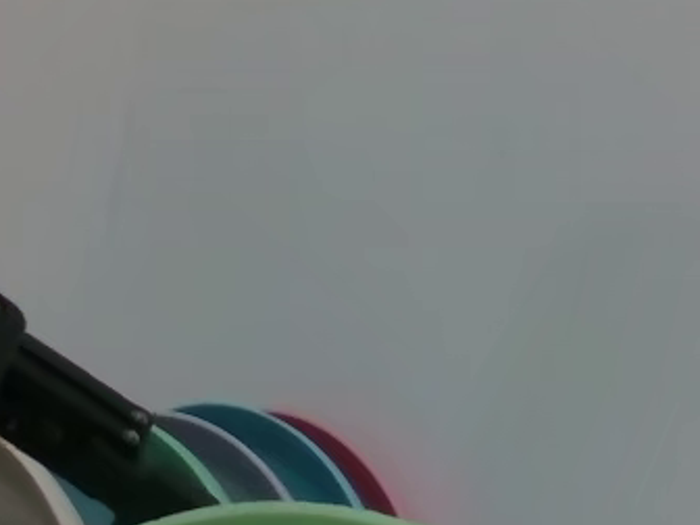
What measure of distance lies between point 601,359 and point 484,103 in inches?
5.08

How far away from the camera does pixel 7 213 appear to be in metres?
0.72

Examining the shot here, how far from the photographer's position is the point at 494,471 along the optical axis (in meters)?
0.53

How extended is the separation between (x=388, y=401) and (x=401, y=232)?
7.7cm

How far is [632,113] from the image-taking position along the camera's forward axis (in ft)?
1.70

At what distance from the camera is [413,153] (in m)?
0.58

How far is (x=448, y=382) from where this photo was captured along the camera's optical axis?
550 mm

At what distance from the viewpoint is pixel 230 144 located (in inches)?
25.34

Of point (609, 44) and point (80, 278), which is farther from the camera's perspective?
point (80, 278)

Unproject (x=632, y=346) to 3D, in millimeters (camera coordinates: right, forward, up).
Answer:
(114, 503, -34)

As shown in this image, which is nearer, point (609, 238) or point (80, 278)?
point (609, 238)

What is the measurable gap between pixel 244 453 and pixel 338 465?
5.3 cm

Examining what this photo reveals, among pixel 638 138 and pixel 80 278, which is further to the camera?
pixel 80 278

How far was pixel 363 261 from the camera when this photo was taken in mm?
586

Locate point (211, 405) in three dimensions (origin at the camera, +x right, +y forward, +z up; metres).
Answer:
(-0.062, 0.565, -0.064)

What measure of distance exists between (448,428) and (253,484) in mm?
96

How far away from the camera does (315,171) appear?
2.003 ft

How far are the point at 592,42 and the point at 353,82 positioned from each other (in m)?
0.12

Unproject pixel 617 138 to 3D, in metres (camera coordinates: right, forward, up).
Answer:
(0.111, 0.521, 0.051)

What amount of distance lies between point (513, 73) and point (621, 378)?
5.67 inches

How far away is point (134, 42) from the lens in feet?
2.25
